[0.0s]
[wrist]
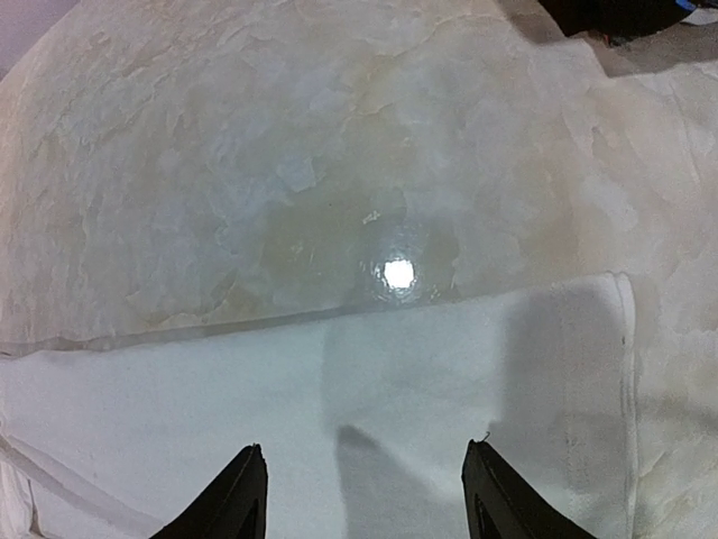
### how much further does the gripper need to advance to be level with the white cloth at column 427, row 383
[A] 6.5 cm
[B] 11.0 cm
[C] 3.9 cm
C

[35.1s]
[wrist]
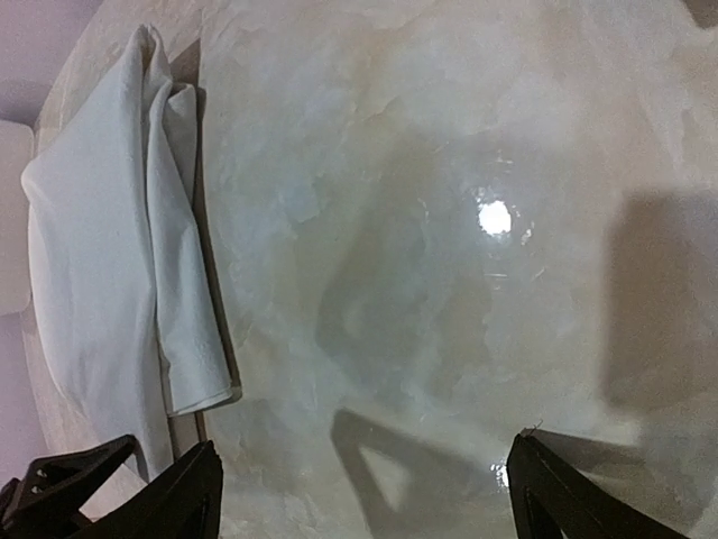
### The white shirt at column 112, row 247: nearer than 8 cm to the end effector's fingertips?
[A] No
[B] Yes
A

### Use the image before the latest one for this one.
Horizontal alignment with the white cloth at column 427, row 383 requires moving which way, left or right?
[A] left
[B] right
B

